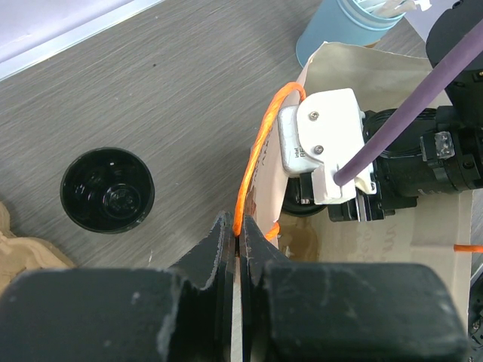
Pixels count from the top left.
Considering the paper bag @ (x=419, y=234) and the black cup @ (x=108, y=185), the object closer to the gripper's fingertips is the paper bag.
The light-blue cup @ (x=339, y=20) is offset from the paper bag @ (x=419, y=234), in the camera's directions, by 1.0 cm to the left, 27.0 cm up and 16.8 cm forward.
